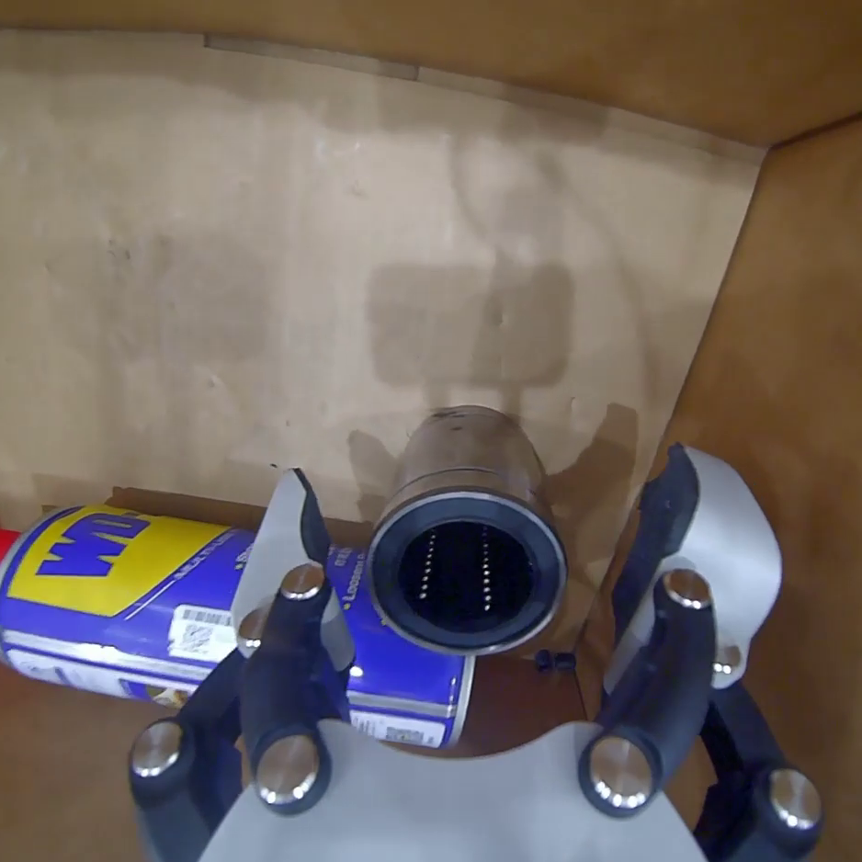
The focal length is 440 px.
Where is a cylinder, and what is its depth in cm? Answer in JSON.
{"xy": [478, 510], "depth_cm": 11.3}
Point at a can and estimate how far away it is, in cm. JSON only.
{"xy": [103, 597], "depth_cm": 13.3}
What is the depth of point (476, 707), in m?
0.183
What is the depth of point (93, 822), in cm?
11.8
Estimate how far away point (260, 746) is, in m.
0.061
